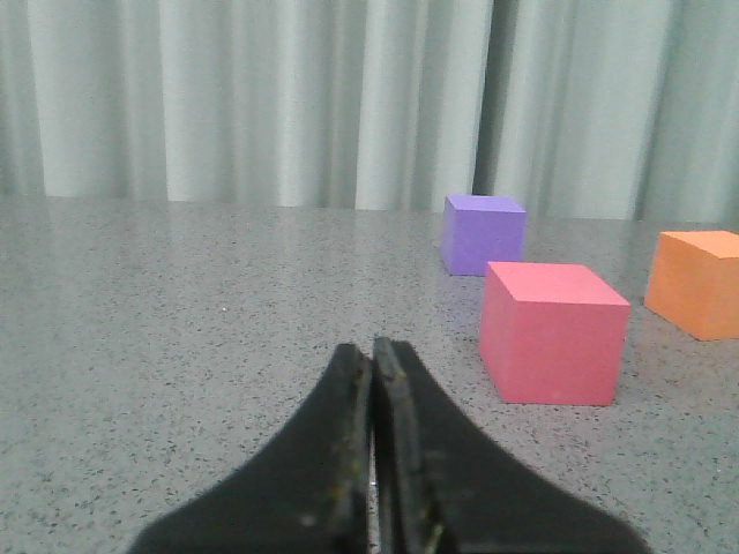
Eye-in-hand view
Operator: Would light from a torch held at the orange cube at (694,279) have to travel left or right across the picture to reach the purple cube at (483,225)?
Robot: left
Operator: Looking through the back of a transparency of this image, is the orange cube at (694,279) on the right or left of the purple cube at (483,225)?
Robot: left
